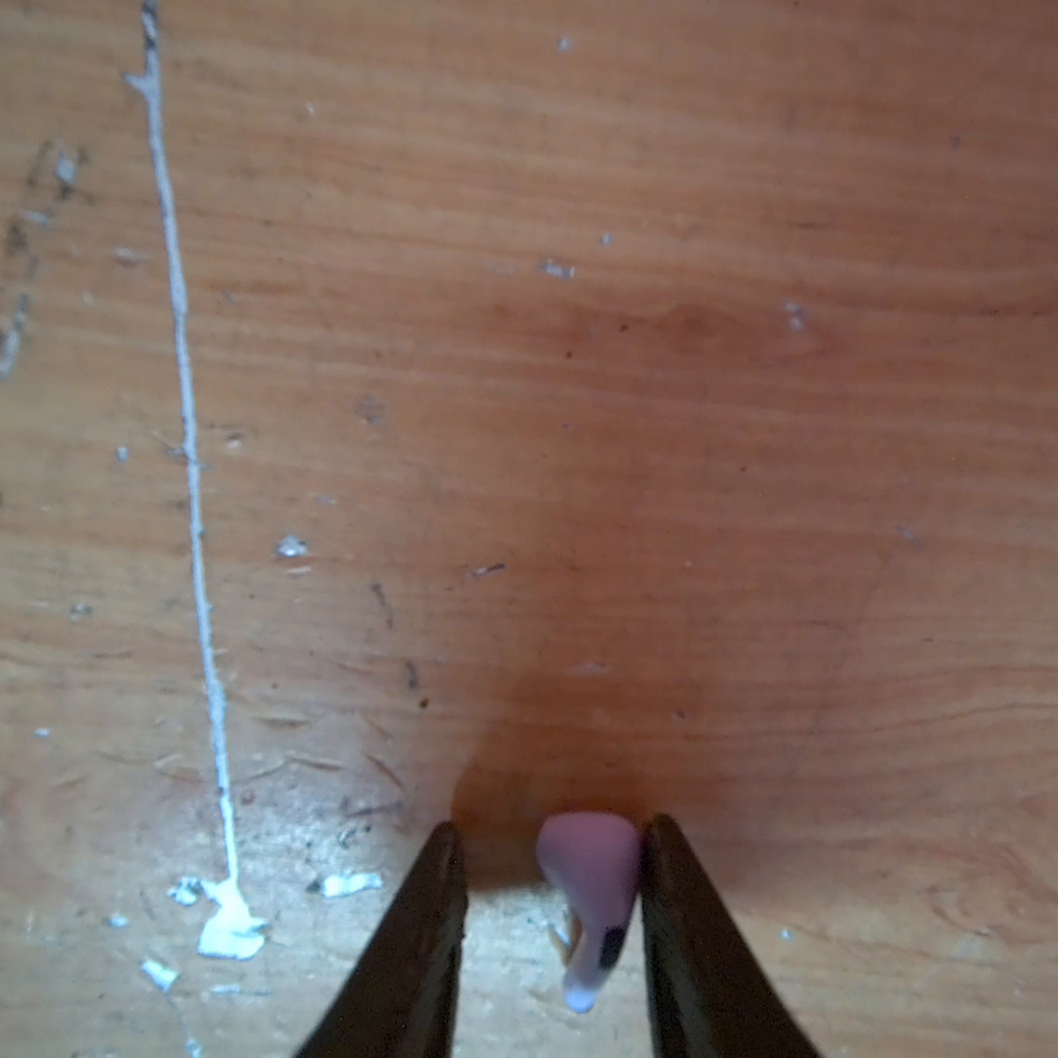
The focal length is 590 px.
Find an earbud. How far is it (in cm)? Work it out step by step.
Location: (586, 843)
Opposite edges: (588, 812), (588, 1010)
Size in pixels = 1010 - 812 = 198 px
True size ~ 3.2 cm
Distance = focal length * true size / size in pixels = 590 * 3.2 / 198 = 9.5 cm
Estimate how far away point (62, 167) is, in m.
0.084
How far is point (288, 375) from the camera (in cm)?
8.9
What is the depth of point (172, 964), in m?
0.098
